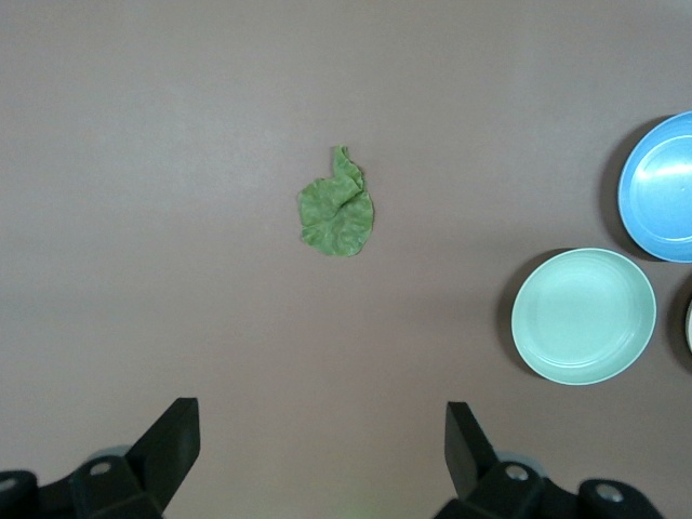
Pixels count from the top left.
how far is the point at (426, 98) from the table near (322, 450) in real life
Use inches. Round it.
Estimated: 21 in.
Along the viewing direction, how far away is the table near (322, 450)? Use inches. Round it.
The table near (322, 450) sits about 26 in away.
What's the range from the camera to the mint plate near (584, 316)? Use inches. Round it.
Roughly 23 in from the viewpoint.
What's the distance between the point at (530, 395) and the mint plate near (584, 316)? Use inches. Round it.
approx 6 in
